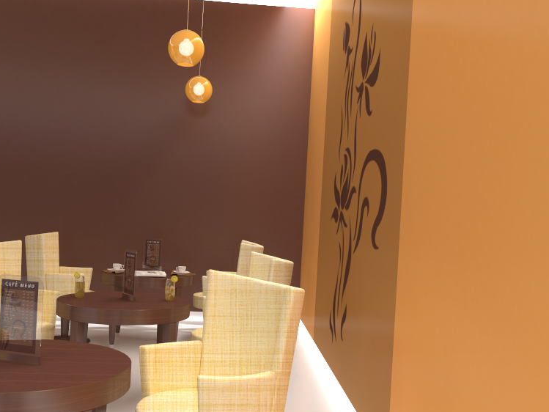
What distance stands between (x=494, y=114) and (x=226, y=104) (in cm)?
589

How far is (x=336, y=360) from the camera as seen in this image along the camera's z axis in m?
4.87

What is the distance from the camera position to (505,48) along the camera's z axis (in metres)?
2.06

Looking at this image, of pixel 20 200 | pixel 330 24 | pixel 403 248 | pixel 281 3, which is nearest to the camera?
pixel 403 248

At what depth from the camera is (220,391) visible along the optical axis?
7.97 feet

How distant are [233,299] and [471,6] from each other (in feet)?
5.43

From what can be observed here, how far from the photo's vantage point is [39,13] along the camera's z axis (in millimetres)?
7396

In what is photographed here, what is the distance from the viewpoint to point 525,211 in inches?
72.5

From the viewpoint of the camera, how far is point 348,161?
4864 mm

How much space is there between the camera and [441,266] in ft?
8.36

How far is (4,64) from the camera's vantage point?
23.9ft

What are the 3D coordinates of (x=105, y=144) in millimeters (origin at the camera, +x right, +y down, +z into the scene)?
(-1963, -720, 7576)

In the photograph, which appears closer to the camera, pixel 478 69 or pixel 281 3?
pixel 478 69

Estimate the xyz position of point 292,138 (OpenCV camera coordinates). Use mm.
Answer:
(211, -814, 7838)

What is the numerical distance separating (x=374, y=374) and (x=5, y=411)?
2.09m

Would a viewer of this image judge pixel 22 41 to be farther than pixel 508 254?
Yes

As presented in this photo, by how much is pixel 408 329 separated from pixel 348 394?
1.53 m

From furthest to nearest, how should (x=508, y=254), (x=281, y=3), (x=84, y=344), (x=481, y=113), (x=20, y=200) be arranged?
(x=281, y=3)
(x=20, y=200)
(x=84, y=344)
(x=481, y=113)
(x=508, y=254)

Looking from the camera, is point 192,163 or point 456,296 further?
point 192,163

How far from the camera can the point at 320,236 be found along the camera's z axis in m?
6.20

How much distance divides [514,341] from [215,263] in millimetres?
6067

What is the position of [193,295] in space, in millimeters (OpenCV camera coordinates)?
(-802, 893, 6440)

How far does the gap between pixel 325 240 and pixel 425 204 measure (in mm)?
3039
